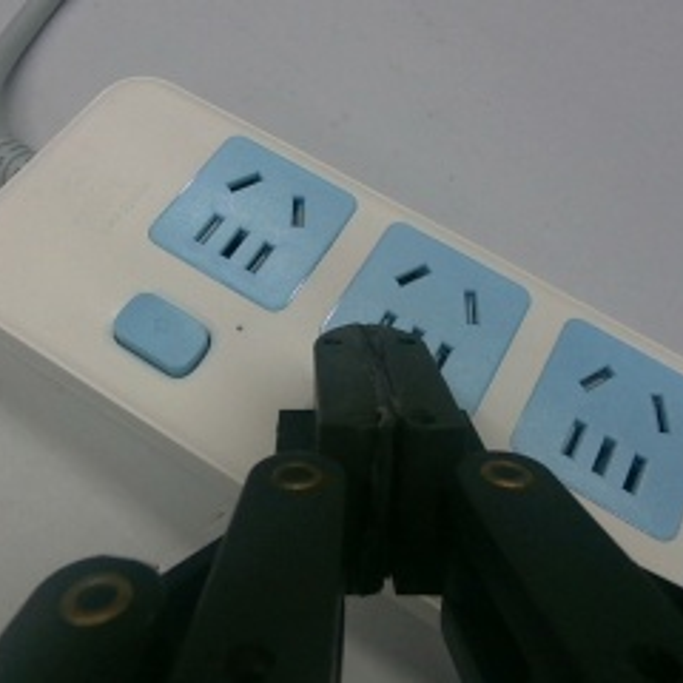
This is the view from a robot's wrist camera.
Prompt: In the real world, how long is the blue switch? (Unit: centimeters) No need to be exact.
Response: 2 centimeters.

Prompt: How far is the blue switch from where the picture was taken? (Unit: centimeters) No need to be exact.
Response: 12 centimeters.

